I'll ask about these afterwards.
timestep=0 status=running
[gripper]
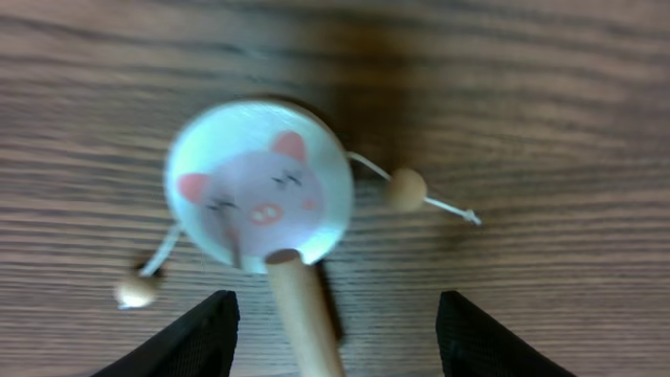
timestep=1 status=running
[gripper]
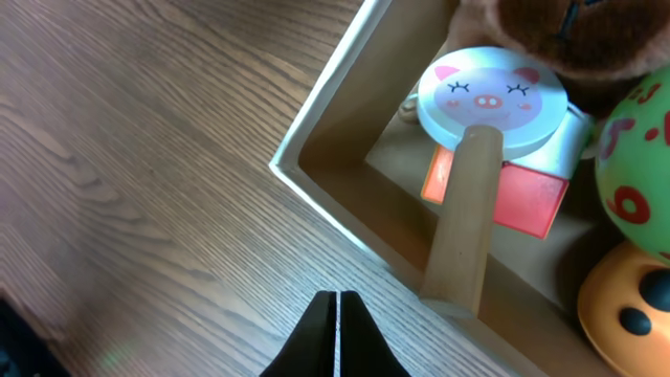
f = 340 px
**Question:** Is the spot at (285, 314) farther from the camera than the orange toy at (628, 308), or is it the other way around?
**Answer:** spot at (285, 314)

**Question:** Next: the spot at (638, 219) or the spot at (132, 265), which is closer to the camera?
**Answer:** spot at (638, 219)

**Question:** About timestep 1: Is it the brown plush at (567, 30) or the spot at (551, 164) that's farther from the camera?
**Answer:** spot at (551, 164)

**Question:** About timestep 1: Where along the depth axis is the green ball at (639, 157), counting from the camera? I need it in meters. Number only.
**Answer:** 0.086

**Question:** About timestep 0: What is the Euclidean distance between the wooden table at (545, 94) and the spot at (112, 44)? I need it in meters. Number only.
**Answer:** 0.113

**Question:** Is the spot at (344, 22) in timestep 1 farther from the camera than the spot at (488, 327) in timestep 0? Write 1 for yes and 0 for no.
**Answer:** 1

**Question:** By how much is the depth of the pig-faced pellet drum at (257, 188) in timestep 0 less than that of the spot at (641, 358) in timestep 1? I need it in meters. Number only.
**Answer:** 0.024

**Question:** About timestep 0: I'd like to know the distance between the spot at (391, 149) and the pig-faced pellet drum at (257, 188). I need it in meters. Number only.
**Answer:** 0.039

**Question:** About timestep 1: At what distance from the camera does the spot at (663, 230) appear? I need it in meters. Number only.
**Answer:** 0.084

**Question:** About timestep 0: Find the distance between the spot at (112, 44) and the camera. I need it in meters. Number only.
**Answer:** 0.084

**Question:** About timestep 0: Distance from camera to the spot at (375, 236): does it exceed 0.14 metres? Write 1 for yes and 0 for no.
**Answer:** 0

